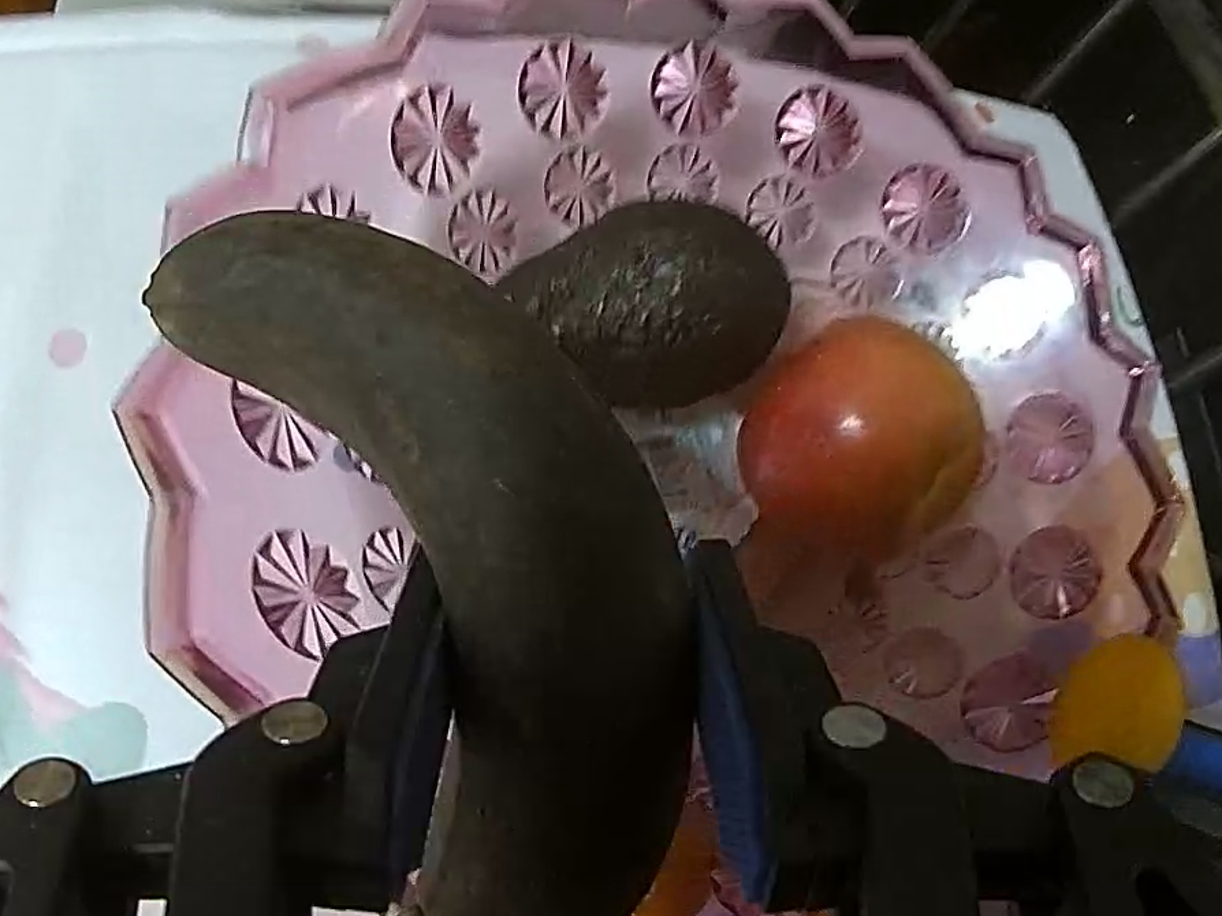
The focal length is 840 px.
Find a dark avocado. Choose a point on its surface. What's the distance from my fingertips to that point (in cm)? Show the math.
Where the fingertips would meet: pixel (559, 574), depth ≈ 13.1 cm
Dark avocado: pixel (667, 300), depth ≈ 20.5 cm
Forward = object depth - fingertip depth = 20.5 - 13.1 = 7.4 cm
Right of the fingertips ≈ 2.6 cm
Down from the fingertips ≈ -4.8 cm
Straight-line distance = √(forward² + right² + down²) = √(7.4² + 2.6² + (-4.8)²) = 9.2 cm
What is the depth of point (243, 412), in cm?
17.0
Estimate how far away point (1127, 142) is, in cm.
44.5
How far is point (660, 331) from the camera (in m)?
0.206
